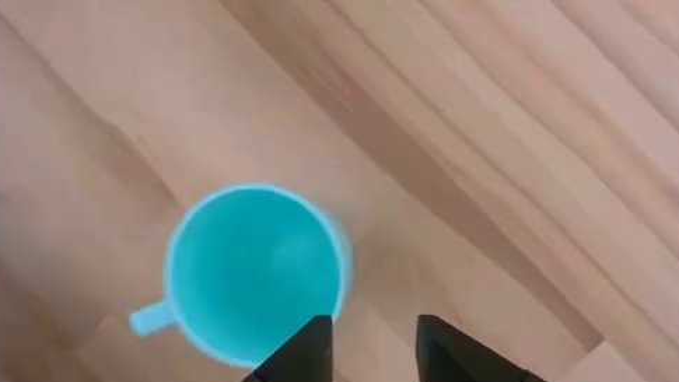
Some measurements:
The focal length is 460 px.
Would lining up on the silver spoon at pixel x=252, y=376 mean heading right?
The camera can't see the silver spoon from here.

